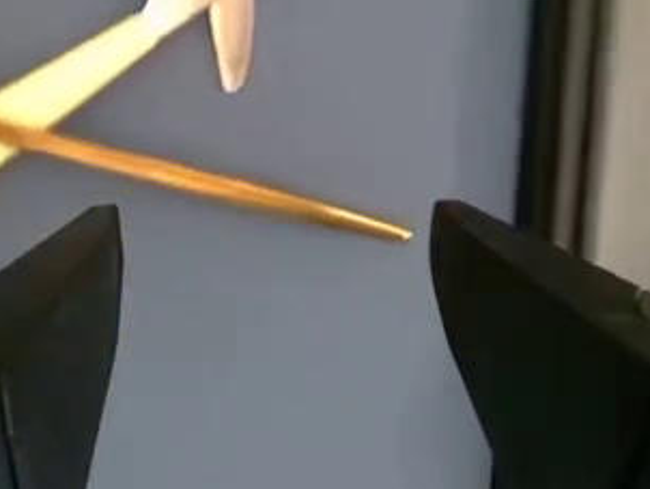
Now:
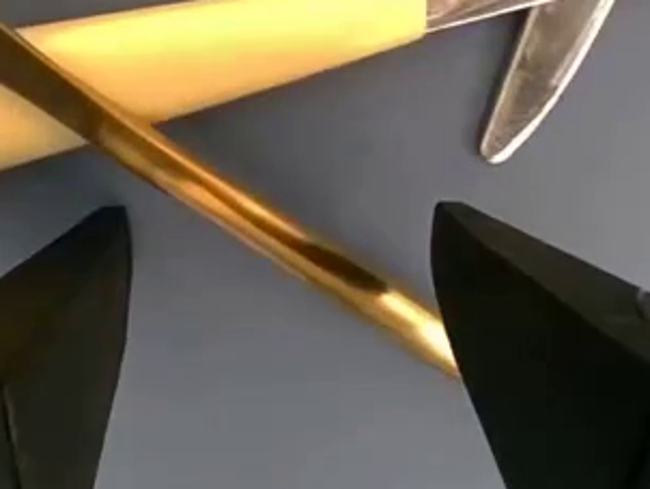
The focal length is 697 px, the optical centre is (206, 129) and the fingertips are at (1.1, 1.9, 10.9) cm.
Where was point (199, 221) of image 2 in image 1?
[104, 175]
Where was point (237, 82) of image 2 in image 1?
[79, 93]
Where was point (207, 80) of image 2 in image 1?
[65, 97]
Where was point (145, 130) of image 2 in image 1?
[47, 134]
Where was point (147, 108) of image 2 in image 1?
[43, 123]
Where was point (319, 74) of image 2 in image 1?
[120, 79]
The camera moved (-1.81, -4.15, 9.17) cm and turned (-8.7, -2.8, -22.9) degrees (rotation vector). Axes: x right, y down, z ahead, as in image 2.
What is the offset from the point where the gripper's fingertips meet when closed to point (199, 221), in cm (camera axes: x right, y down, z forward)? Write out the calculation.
In image 1: (104, 175)
Lens distortion: small
Without the rotation = (104, 175) rotated by (8.7, 2.8, 22.9) degrees = (148, 35)
Shift in y = 35 - 221 = -186 px
Pixels from centre = 35 - 129 = -94 px
Depth = (focal length · move down - pixels from centre · move ahead) / shift = (697 · (-4.15) - (-94) · 9.17) / (-186) = (-2892.55 - (-861.98)) / (-186) = -2030.57 / (-186) = 10.9 cm
Right of the camera = (x - centre x) · depth / focal length = (199 - 206) · 10.9 / 697 = -0.1 cm
Down from the camera = (y - centre y) · depth / focal length = (221 - 129) · 10.9 / 697 = 1.4 cm
From the fingertips = (right, down, depth) - fingertips = (-0.1, 1.4, 10.9) - (1.1, 1.9, 10.9) = (-1.2, -0.5, 0.0) cm
Between the fingers? yes
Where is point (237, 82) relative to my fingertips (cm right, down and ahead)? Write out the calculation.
In image 1: (79, 93)
Lens distortion: small
Without the rotation = (79, 93) rotated by (8.7, 2.8, 22.9) degrees = (156, -52)
Shift in y = -52 - 82 = -134 px
Pixels from centre = -52 - 129 = -181 px
Depth = (focal length · move down - pixels from centre · move ahead) / shift = (697 · (-4.15) - (-181) · 9.17) / (-134) = (-2892.55 - (-1659.77)) / (-134) = -1232.78 / (-134) = 9.2 cm
Right of the camera = (x - centre x) · depth / focal length = (237 - 206) · 9.2 / 697 = 0.4 cm
Down from the camera = (y - centre y) · depth / focal length = (82 - 129) · 9.2 / 697 = -0.6 cm
From the fingertips = (right, down, depth) - fingertips = (0.4, -0.6, 9.2) - (1.1, 1.9, 10.9) = (-0.7, -2.5, -1.7) cm
Between the fingers? no
